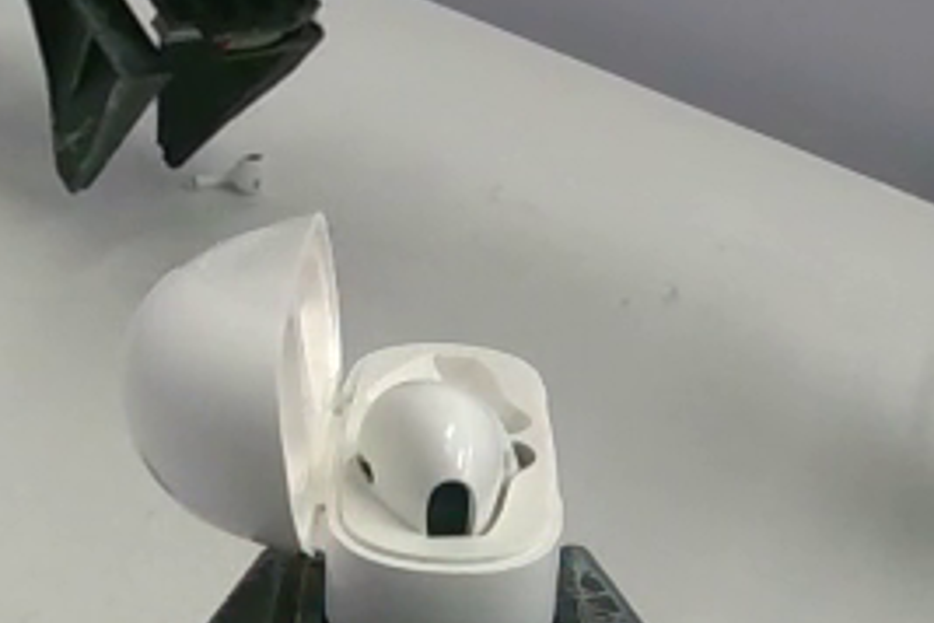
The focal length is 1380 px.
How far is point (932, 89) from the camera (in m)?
0.739
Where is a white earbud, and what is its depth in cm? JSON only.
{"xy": [435, 460], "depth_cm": 11.3}
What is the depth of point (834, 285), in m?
0.626
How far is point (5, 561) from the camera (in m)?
0.387
